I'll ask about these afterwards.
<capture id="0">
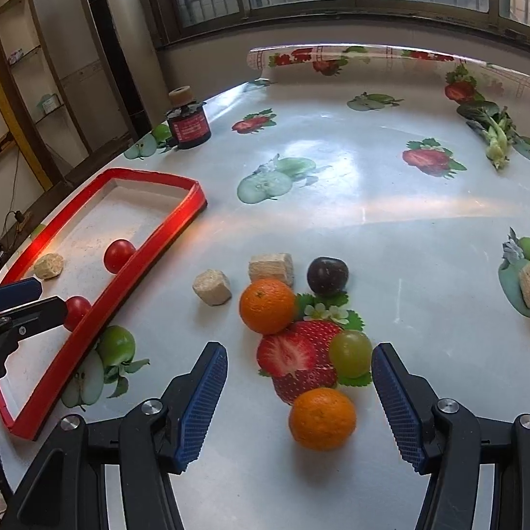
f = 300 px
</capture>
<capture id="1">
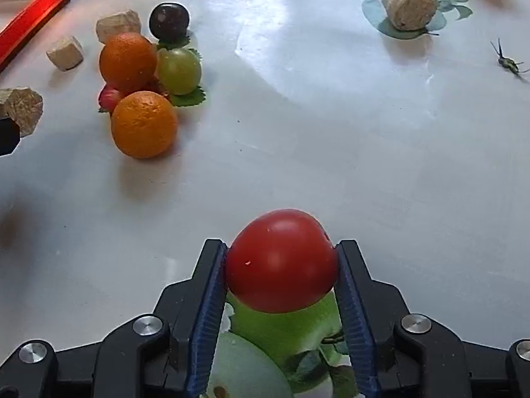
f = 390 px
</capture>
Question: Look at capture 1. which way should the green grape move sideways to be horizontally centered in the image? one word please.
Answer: Right.

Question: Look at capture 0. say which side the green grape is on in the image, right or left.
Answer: Right.

